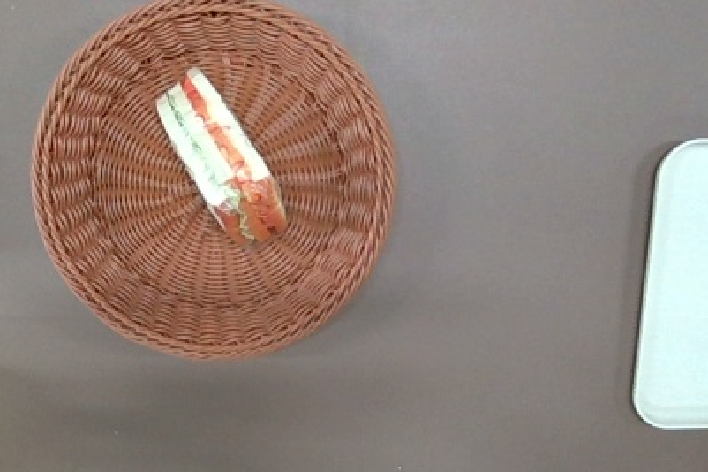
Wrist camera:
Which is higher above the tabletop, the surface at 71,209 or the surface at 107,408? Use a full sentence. Of the surface at 71,209 and the surface at 107,408, the surface at 71,209 is higher.
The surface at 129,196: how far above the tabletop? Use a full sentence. The surface at 129,196 is 1.5 centimeters above the tabletop.
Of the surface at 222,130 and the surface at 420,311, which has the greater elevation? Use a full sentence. The one that's higher is the surface at 222,130.
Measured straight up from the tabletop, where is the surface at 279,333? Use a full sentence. Relative to the tabletop, the height of the surface at 279,333 is 5.2 centimeters.
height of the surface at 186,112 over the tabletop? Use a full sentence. The surface at 186,112 is 5.9 centimeters above the tabletop.
